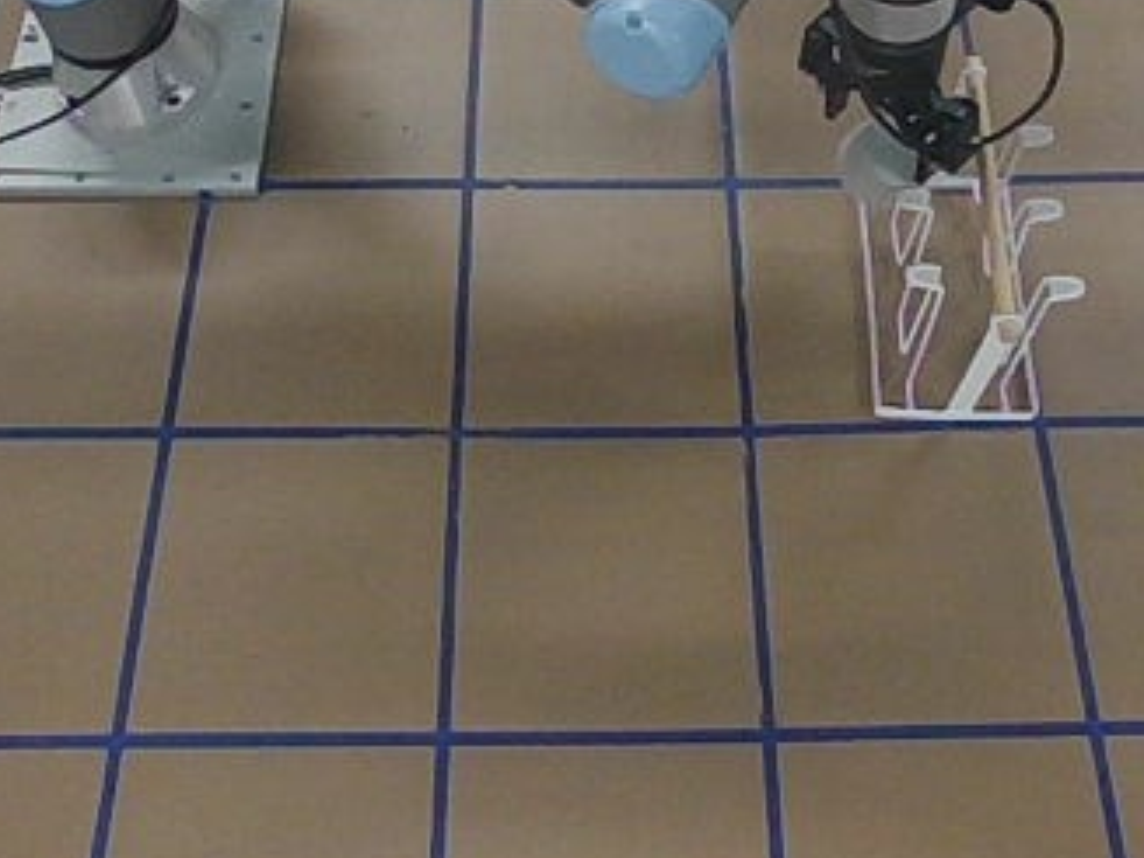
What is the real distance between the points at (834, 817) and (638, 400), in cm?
34.4
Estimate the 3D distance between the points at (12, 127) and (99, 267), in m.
0.173
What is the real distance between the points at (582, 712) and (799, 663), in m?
0.167
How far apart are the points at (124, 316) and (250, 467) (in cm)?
18.6
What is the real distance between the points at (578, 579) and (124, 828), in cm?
36.7
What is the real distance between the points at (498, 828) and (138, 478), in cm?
39.7
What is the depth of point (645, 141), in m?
1.205
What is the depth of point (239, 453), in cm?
105.5
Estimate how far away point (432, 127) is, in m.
1.212
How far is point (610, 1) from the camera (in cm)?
73.3
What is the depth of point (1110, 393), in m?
1.071
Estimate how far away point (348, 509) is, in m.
1.031
